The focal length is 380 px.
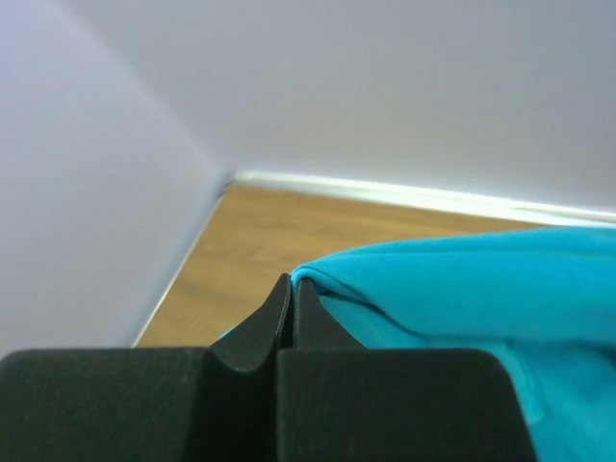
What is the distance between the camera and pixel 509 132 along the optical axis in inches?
17.87

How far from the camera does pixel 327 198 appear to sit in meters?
0.723

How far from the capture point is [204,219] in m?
0.877

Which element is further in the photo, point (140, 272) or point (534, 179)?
point (140, 272)

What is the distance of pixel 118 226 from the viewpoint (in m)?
0.738

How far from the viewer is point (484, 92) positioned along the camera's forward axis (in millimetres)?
420

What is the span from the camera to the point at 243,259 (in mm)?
740

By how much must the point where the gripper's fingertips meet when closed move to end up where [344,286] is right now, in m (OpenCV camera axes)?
(0.021, 0.004, 0.016)

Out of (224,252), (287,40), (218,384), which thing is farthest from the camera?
(224,252)

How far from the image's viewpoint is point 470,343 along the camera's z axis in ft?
0.628

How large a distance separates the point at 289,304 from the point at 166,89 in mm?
723

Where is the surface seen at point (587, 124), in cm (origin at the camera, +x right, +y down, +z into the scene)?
(29.7, -11.6, 40.0)

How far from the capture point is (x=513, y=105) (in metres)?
0.419

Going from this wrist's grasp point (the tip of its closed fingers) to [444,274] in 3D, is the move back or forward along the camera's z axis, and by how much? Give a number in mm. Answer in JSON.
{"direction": "forward", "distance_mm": 28}

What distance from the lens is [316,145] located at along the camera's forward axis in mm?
663

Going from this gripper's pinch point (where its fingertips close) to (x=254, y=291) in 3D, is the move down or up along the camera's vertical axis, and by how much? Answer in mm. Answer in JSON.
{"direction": "down", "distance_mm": 86}

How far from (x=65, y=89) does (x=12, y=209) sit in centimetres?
21.7

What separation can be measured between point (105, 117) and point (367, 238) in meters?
0.522

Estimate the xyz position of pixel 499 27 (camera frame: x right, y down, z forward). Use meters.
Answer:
(0.178, -0.194, 0.353)

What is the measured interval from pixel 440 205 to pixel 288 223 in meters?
0.284

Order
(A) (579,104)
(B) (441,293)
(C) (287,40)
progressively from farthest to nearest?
(C) (287,40) → (A) (579,104) → (B) (441,293)

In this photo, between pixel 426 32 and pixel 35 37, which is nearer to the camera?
pixel 426 32

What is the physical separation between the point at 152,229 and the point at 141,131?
0.201m

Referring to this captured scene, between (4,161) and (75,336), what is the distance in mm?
333

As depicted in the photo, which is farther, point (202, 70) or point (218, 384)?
point (202, 70)

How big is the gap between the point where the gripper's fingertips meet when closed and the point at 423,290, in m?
0.064

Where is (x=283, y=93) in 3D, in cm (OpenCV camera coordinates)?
(-4.2, -21.3, 57.6)
